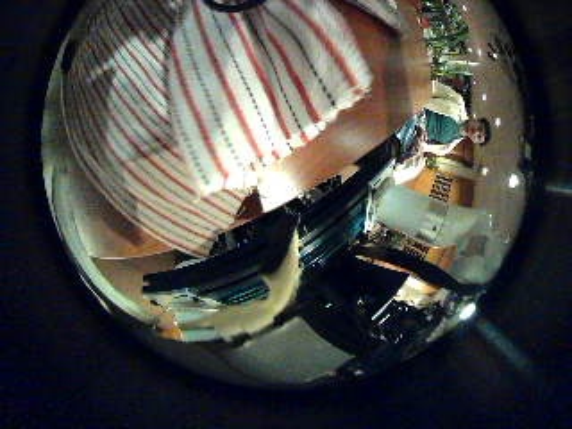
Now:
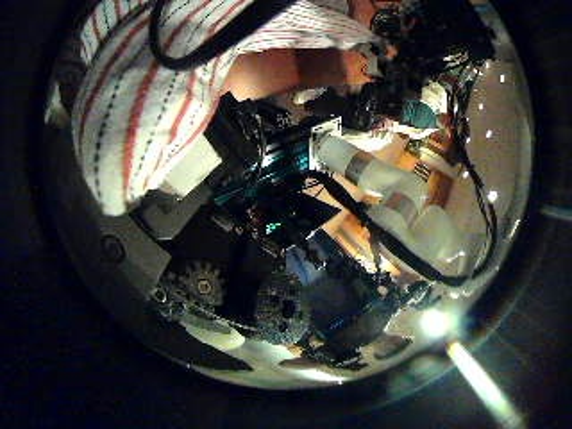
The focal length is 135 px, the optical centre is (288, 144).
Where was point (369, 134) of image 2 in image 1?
[404, 165]
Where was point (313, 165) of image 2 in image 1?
[370, 225]
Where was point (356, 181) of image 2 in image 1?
[432, 240]
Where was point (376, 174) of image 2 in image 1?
[452, 226]
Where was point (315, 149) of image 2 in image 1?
[373, 208]
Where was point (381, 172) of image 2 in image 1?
[456, 222]
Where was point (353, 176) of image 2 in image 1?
[428, 235]
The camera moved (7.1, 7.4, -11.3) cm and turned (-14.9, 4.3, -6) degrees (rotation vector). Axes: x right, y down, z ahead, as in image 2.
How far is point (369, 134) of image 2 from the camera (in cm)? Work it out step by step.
Same point in image 1: (404, 165)
Lens distortion: too large to triangulate
Depth: about 72.4 cm
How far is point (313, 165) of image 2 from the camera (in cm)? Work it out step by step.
Same point in image 1: (370, 225)
Lens distortion: too large to triangulate
Depth: about 43.6 cm
